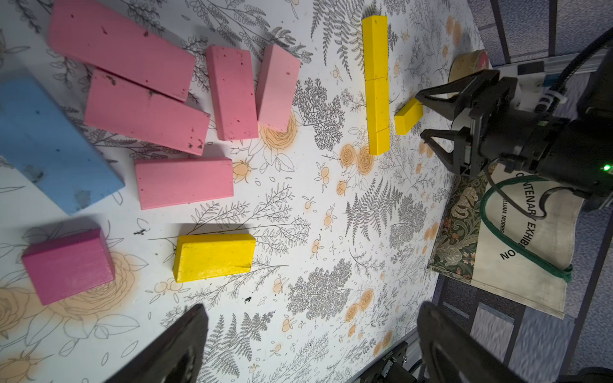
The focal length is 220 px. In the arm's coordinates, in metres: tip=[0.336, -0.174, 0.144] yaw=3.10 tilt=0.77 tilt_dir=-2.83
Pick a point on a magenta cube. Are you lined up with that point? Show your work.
Magenta cube: at (69, 265)
Where the gripper would land if lowered vertically: (212, 228)
Error right in the picture ≈ -0.081 m
Error up in the picture ≈ 0.005 m (as if seen from straight overhead; perspective puts the point's pixel below the landing spot)
Picture right, in the arm's axes = (cos(yaw), sin(yaw)) = (cos(3.10), sin(3.10)) = (-0.999, 0.042)
Picture up, in the arm's axes = (-sin(yaw), cos(yaw)) = (-0.042, -0.999)
Move = error right × picture right + error up × picture up = -0.081 × (-0.999, 0.042) + 0.005 × (-0.042, -0.999) = (0.081, -0.008) m
Goal = tip + move = (0.336, -0.174) + (0.081, -0.008) = (0.417, -0.182) m
Length of the move = √(0.081² + (-0.008)²) = 0.081 m
Lined up (within 0.02 m)? 0.081 ≥ 0.02, so no
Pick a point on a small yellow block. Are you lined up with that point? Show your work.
Small yellow block: at (377, 138)
Where the gripper would land if lowered vertically: (212, 228)
Error right in the picture ≈ 0.211 m
Error up in the picture ≈ 0.068 m
Picture right, in the arm's axes = (cos(yaw), sin(yaw)) = (cos(3.10), sin(3.10)) = (-0.999, 0.042)
Picture up, in the arm's axes = (-sin(yaw), cos(yaw)) = (-0.042, -0.999)
Move = error right × picture right + error up × picture up = 0.211 × (-0.999, 0.042) + 0.068 × (-0.042, -0.999) = (-0.214, -0.059) m
Goal = tip + move = (0.336, -0.174) + (-0.214, -0.059) = (0.122, -0.233) m
Length of the move = √((-0.214)² + (-0.059)²) = 0.222 m
Lined up (within 0.02 m)? 0.222 ≥ 0.02, so no
